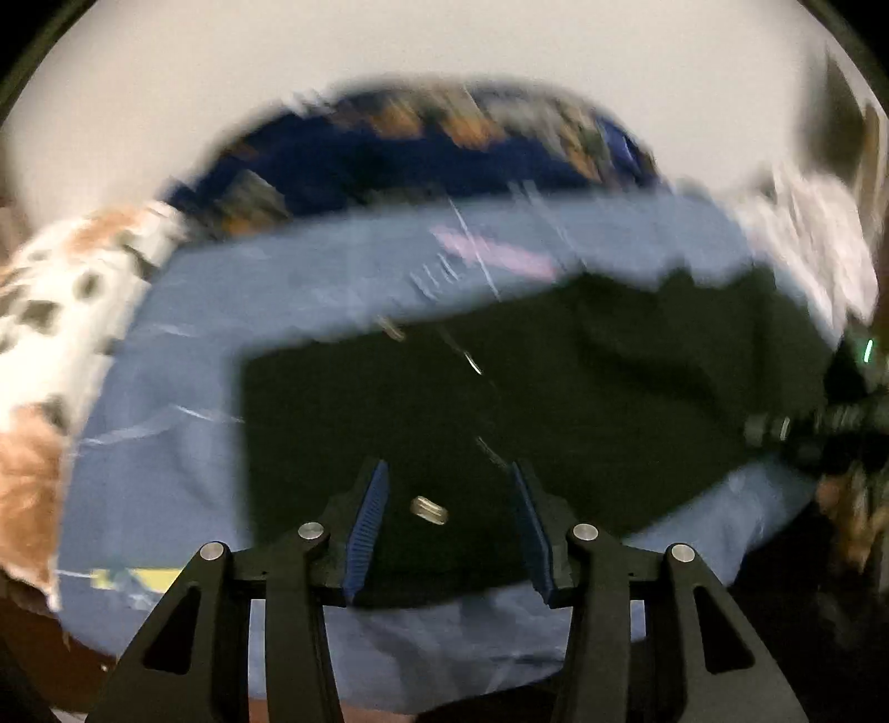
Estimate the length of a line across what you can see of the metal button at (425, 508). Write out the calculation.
Actual size ≈ 2.2 cm
Edge pixels: (410, 501), (448, 520)
Size in pixels = √((448 - 410)² + (520 - 501)²) = 42 px
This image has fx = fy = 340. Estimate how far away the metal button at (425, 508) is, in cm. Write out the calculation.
Distance = focal length × actual size / size in pixels = 340 × 2.2 / 42 = 17.8 cm
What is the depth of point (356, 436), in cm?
19.3
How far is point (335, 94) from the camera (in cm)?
38.3
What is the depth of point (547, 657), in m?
0.126
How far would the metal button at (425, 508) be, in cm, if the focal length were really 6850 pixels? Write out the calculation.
Distance = focal length × actual size / size in pixels = 6850 × 2.2 / 42 = 358.8 cm
